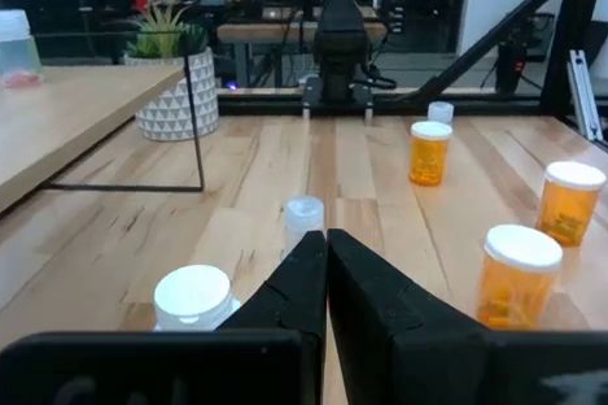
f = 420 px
Based on the image, should the gripper go right or left to steer clear of the white cap at (521, 248)?
A: right
B: left
B: left
Relative to the white bottle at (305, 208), is the white cap at (521, 248) on the left or the right in the image?
A: left
B: right
B: right
